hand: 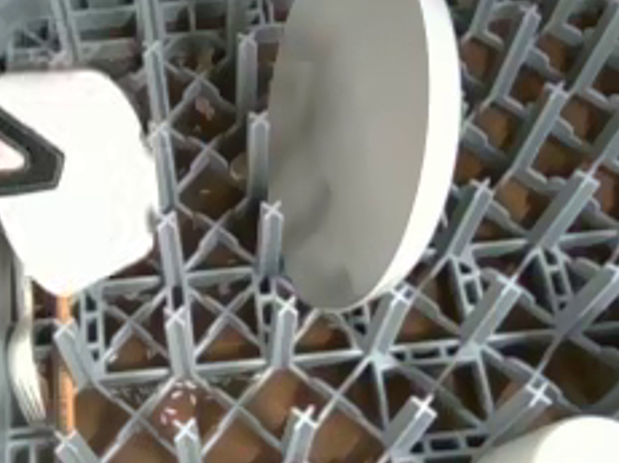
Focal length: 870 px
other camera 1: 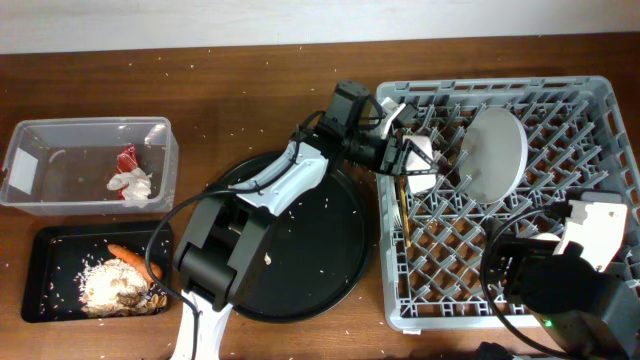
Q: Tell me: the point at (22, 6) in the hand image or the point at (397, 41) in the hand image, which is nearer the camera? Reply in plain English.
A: I'd say the point at (397, 41) in the hand image.
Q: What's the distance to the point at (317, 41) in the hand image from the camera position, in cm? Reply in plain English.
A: Depth: 48.7 centimeters.
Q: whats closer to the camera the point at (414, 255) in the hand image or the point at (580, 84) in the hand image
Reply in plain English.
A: The point at (414, 255) in the hand image is closer.
